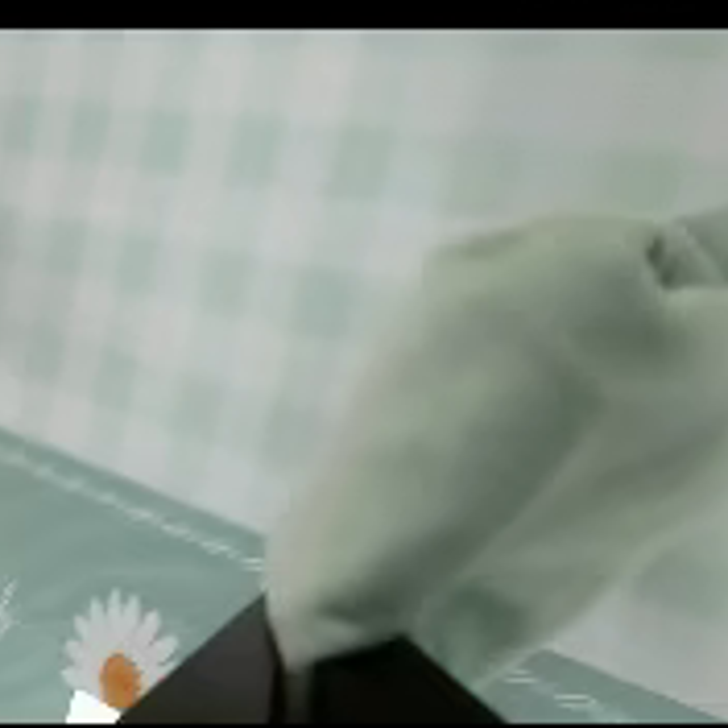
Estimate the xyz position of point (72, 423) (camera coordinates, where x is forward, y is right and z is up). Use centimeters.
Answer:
(67.4, -21.1, -4.3)

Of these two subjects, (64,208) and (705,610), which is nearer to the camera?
(705,610)

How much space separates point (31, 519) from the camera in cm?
69.6

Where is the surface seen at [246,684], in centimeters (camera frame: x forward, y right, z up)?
(14.0, -1.8, -4.8)

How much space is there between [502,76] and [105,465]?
366mm

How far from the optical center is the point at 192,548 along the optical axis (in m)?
0.60

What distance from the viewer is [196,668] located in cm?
14.5

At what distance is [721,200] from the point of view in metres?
0.43

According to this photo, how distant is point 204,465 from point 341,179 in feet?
0.65

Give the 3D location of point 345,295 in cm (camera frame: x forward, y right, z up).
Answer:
(54.4, -1.1, 3.9)

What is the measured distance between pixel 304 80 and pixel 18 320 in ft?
0.99

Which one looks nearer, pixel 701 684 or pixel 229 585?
pixel 701 684

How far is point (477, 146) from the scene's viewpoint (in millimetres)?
499

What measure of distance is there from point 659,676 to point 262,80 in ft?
1.31

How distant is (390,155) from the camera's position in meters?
0.53

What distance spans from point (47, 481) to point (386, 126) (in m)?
0.36

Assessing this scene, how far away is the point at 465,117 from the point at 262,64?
0.15 meters

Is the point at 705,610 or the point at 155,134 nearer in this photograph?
the point at 705,610

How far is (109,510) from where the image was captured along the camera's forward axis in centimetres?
64.9

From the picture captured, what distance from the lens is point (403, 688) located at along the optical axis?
0.14 meters

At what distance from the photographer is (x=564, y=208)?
470 mm
